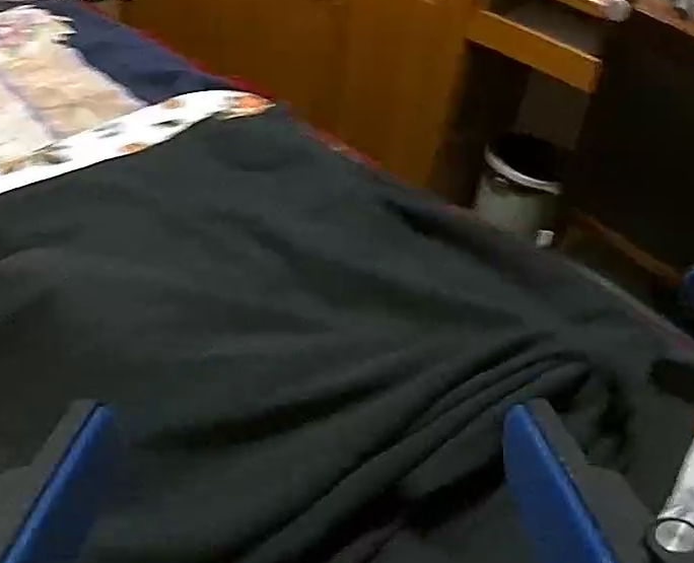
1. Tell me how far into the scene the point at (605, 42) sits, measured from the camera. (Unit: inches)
28.2
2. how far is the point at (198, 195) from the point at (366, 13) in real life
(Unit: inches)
46.1
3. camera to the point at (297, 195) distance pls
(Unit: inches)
14.0
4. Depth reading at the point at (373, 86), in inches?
57.0
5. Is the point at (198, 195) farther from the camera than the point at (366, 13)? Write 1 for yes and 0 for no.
0
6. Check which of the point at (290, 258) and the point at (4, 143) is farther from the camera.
point at (4, 143)
